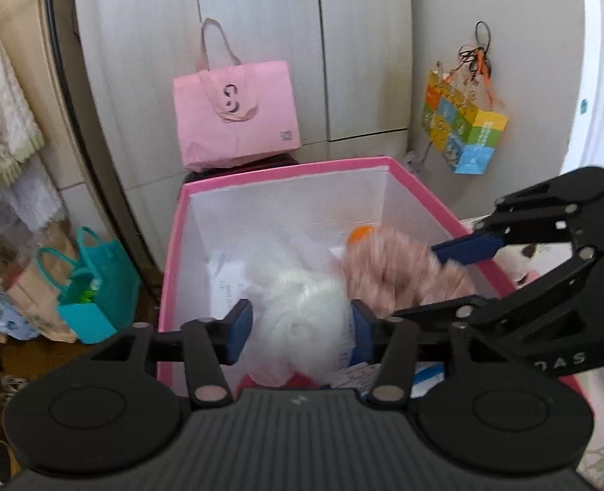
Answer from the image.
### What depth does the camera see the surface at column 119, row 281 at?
83.0 cm

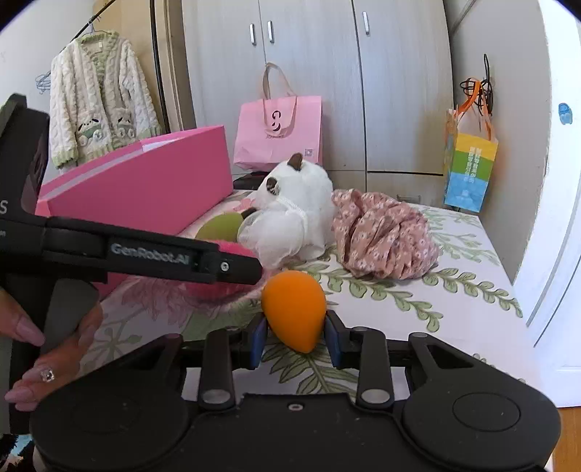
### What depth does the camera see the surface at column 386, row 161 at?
94.7 cm

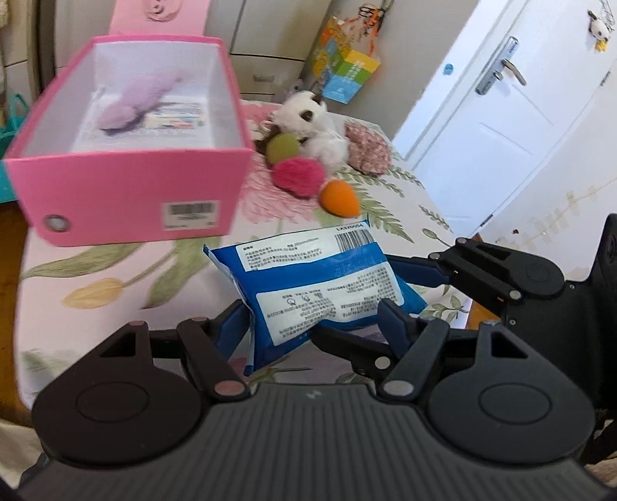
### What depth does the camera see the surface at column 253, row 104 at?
44.4 cm

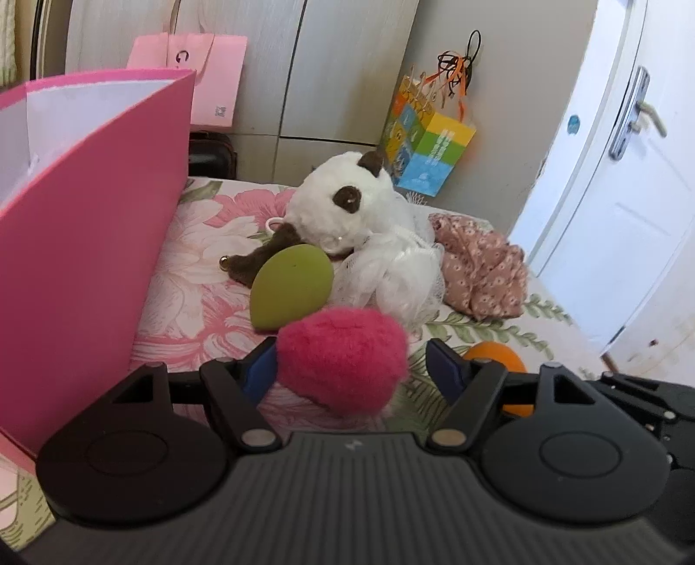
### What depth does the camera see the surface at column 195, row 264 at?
19.7 cm

